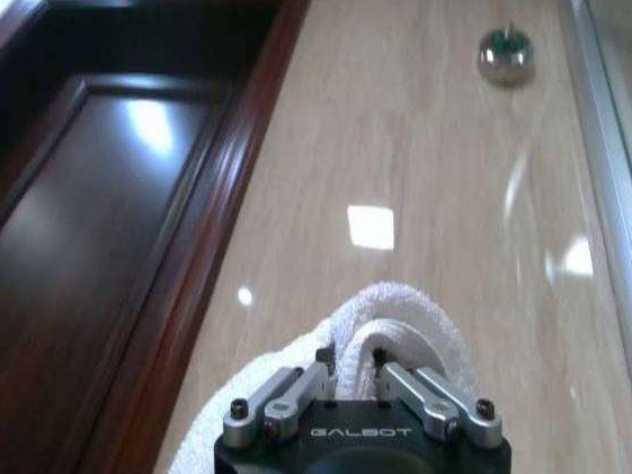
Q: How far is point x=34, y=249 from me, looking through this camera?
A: 75.0 cm.
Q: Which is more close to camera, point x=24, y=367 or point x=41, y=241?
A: Point x=24, y=367.
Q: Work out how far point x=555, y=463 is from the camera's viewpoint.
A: 34.5 cm.
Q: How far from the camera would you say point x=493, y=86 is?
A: 61.1 cm.
